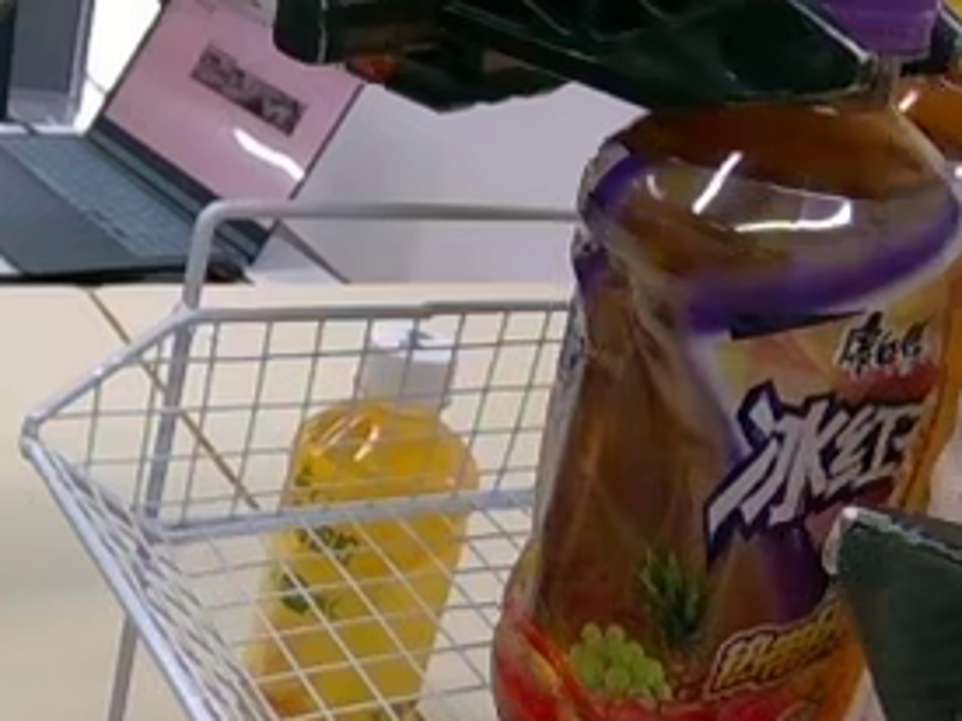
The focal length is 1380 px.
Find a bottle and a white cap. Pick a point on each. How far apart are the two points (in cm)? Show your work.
Bottle: pixel (750, 365), depth ≈ 19.5 cm
White cap: pixel (407, 365), depth ≈ 40.6 cm
Difference across the image ≈ 3.1 cm
Depth difference = 40.6 − 19.5 = 21.1 cm
Total distance = √(difference across the image² + depth difference²) = √(3.1² + 21.1²) = 21.3 cm
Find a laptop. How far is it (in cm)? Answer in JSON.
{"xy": [239, 138], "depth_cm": 121.2}
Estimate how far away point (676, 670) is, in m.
0.219
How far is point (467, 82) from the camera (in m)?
0.249
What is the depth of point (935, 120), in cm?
25.3
